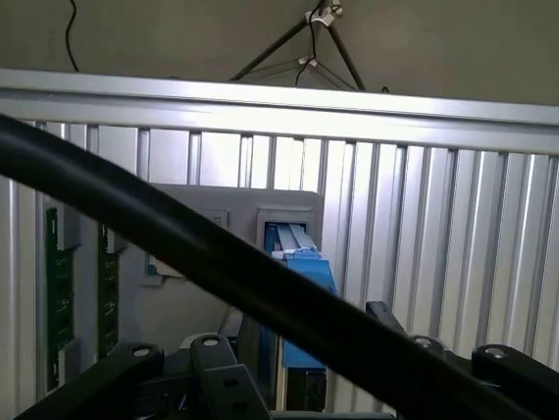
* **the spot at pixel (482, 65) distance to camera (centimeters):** 112.2
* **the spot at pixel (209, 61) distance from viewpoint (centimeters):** 109.3
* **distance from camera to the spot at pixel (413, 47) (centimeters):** 111.4
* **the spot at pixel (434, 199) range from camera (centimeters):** 30.2
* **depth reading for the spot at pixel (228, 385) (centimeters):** 8.2
